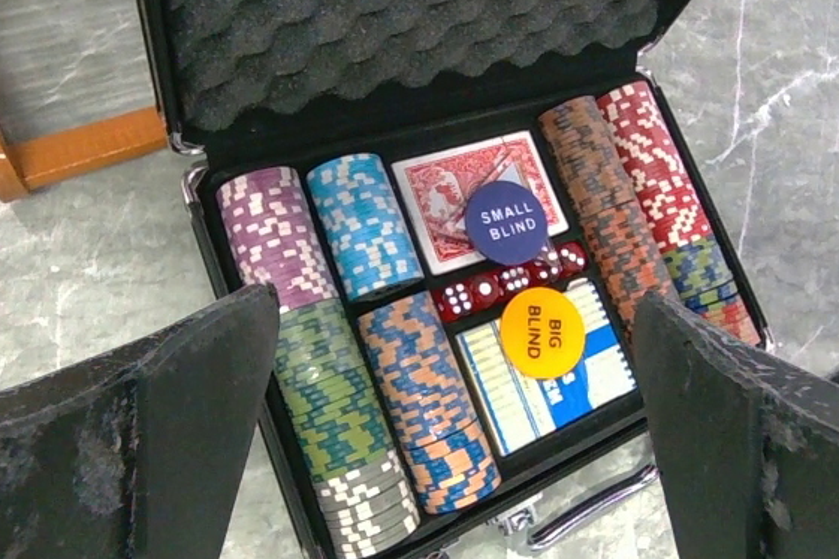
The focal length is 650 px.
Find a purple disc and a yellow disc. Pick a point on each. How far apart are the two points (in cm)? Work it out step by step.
Purple disc: pixel (504, 217), depth: about 35.2 cm
Yellow disc: pixel (543, 326), depth: about 34.7 cm
Gap across the image: about 6.2 cm
Depth gap = 35.2 - 34.7 = 0.5 cm
Distance = sqrt(gap across the image^2 + depth gap^2) = sqrt(6.2^2 + 0.5^2) = 6.2 cm
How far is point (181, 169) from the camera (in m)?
0.333
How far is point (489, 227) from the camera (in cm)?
34.7
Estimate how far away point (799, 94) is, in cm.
53.2
